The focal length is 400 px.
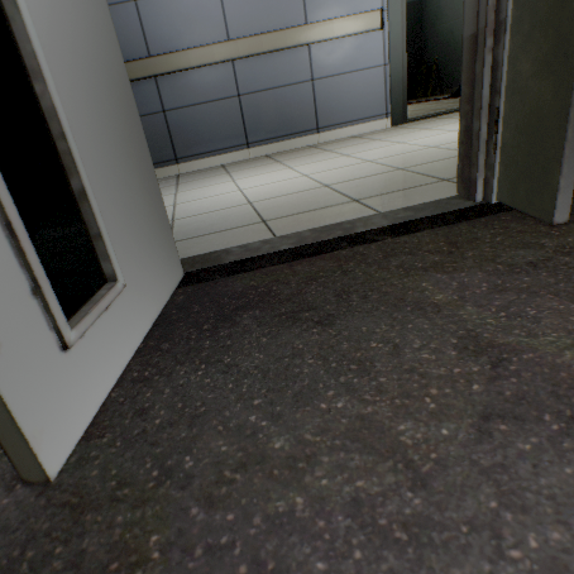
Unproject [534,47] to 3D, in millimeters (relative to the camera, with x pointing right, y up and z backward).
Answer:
(791, 773, -1442)

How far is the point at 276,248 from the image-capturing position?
5.67ft

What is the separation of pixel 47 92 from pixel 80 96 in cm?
16

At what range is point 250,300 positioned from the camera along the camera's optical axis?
1.31 meters

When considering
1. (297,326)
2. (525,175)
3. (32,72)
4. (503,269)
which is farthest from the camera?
(525,175)

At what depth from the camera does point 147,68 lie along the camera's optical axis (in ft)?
13.3

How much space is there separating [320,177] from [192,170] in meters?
2.13

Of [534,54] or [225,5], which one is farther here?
[225,5]

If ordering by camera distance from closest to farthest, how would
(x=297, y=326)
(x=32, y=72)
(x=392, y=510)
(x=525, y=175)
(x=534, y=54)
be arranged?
(x=392, y=510) → (x=32, y=72) → (x=297, y=326) → (x=534, y=54) → (x=525, y=175)

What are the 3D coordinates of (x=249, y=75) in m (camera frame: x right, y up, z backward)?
(-0.42, 2.22, -4.35)

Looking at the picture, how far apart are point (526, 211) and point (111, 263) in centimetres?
147

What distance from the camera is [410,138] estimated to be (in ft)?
12.7

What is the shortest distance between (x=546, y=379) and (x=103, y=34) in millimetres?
1405

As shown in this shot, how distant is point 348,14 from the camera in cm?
438

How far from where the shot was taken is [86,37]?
1057mm

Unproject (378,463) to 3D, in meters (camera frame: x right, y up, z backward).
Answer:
(0.15, -0.29, -0.68)

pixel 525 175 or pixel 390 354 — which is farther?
pixel 525 175

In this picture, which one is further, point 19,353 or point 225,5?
point 225,5

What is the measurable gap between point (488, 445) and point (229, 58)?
445 cm

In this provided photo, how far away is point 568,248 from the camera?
131 centimetres

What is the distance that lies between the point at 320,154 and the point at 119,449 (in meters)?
3.58

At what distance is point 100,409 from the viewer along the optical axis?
0.90 meters

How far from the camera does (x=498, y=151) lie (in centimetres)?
173
